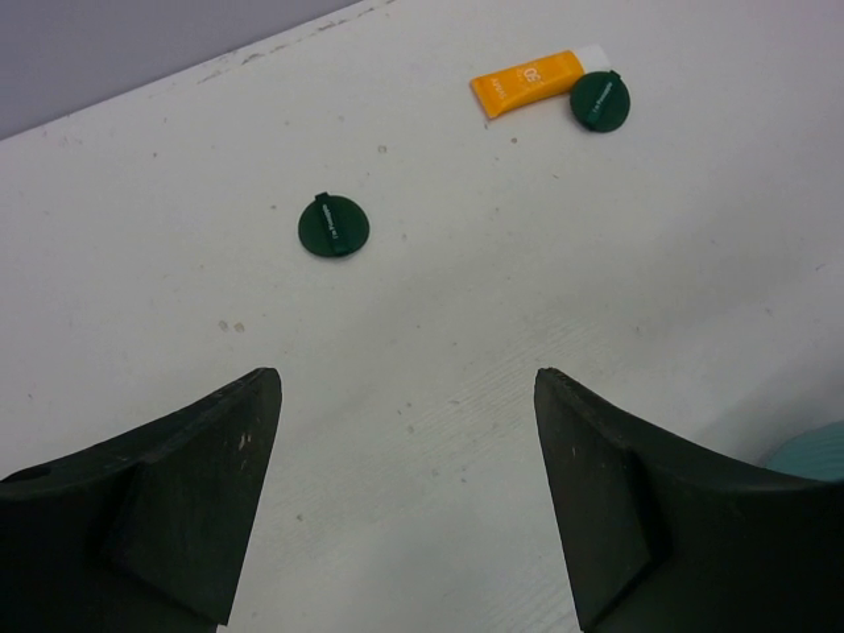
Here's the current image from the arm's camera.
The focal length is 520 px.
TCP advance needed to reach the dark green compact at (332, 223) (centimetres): 21
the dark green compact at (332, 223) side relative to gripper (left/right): left
